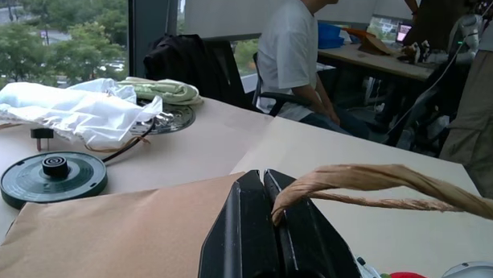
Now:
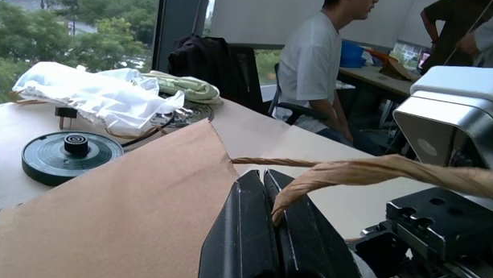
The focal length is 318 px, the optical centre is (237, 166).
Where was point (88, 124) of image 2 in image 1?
[67, 142]
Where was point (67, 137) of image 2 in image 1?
[45, 160]
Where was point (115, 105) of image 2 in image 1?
[91, 120]
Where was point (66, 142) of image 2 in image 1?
[44, 165]
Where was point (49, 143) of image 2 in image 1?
[27, 168]
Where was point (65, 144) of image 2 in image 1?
[44, 168]
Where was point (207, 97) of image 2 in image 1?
[186, 99]
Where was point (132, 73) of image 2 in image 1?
[107, 83]
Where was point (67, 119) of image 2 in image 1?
[44, 140]
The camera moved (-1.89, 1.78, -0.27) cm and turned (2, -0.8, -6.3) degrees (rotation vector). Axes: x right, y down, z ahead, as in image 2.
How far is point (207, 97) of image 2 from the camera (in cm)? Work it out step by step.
In image 1: (186, 99)
Lens distortion: small
Without the rotation = (186, 99) rotated by (-2, 0.8, 6.3) degrees = (198, 106)
Shift in x = 198 - 207 = -9 px, too small to triangulate
Depth by eye ≈ 71.1 cm
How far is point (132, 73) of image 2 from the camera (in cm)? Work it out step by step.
In image 1: (107, 83)
Lens distortion: small
Without the rotation = (107, 83) rotated by (-2, 0.8, 6.3) degrees = (122, 82)
Shift in x = 122 - 132 = -10 px
Pixels from centre = 122 - 237 = -115 px
Depth = (focal length * move right - pixels from centre * move ahead) / shift = (318 * (-1.89) - (-115) * (-0.27)) / (-10) = (-601.02 - 31.05) / (-10) = -632.07 / (-10) = 63.2 cm
